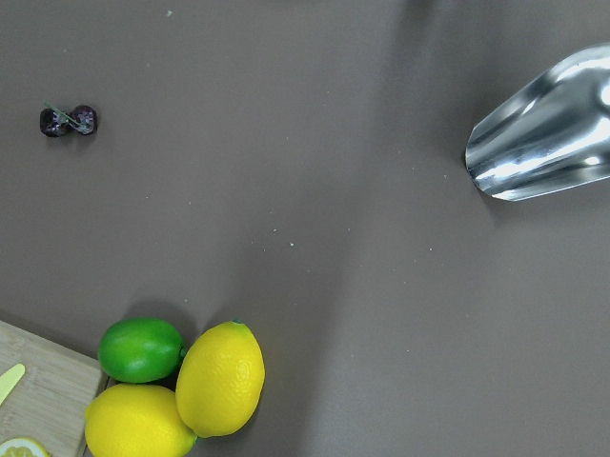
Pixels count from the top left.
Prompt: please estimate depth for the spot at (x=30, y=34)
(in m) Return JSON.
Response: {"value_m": 0.431}

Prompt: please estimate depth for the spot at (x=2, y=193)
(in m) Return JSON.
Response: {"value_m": 0.424}

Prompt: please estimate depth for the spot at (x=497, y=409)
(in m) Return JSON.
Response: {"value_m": 0.359}

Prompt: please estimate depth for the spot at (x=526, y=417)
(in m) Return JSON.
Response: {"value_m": 0.356}

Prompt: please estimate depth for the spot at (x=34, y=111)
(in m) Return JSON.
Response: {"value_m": 0.425}

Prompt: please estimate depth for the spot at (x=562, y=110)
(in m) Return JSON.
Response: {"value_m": 0.344}

